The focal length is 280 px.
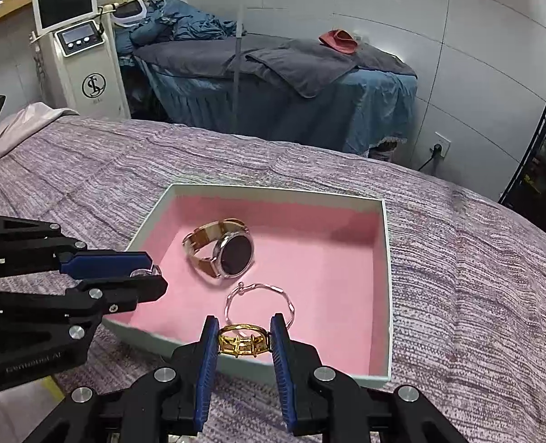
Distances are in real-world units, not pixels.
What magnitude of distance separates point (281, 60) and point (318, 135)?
25.4 centimetres

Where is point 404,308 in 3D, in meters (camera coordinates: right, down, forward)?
(0.106, 0.066, 0.196)

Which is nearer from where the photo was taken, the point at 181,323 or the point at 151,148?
the point at 181,323

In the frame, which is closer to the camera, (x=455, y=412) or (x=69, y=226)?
(x=455, y=412)

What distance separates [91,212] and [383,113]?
836 mm

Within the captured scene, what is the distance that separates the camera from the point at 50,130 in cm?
49.7

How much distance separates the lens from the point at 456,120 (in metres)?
0.941

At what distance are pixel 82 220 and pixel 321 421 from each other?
34.0cm

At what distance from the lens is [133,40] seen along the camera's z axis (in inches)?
53.65

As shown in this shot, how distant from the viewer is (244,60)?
2.437 ft

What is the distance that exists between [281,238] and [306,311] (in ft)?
0.257

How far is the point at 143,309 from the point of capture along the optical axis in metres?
0.209

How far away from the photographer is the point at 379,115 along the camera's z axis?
0.786 metres

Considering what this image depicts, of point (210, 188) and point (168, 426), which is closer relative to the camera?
point (168, 426)

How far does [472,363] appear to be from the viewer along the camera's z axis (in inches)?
6.02

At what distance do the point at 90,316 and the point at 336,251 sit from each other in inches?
7.95

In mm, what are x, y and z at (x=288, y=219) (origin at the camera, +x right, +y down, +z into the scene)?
(14, -2, 256)

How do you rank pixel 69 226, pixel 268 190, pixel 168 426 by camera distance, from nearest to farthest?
1. pixel 168 426
2. pixel 268 190
3. pixel 69 226

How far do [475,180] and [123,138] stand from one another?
1.278 m

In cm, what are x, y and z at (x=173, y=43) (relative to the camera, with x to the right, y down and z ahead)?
(-54.5, -107.5, 131.8)

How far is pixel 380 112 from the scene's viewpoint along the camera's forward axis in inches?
30.75

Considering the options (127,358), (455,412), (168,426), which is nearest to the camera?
(168,426)

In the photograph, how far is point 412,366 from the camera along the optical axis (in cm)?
16.1
